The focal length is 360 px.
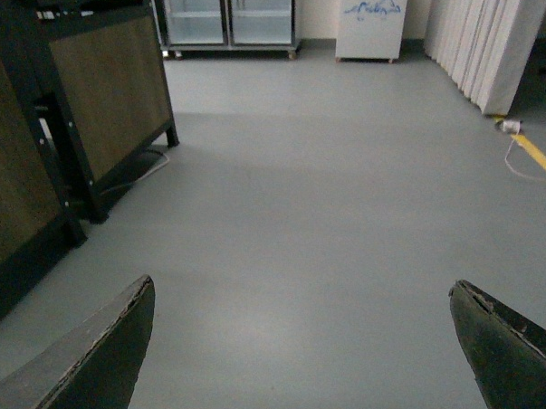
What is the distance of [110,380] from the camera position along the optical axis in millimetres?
76

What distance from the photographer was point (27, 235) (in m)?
0.934

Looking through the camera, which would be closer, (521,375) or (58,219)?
(521,375)

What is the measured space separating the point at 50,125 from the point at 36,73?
0.153 metres

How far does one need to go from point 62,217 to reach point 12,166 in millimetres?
211

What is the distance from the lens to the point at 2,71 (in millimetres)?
859

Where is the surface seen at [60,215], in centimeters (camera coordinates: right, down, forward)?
(-62.2, 3.3, 104.5)

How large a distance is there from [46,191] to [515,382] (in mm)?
1150

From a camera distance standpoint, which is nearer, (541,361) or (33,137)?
(541,361)

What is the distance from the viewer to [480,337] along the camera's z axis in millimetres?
86

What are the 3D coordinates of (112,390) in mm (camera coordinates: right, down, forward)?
(-35, 41, 77)

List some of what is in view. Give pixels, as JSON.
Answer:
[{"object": "curtain", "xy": [490, 42]}, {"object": "white box", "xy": [371, 19]}]

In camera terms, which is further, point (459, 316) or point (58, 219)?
point (58, 219)

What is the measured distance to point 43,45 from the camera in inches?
37.71

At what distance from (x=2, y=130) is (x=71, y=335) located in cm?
102.4

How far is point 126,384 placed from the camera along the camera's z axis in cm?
8.3

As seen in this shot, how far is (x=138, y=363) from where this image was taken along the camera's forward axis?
3.47 inches

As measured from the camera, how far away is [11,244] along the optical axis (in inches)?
35.01
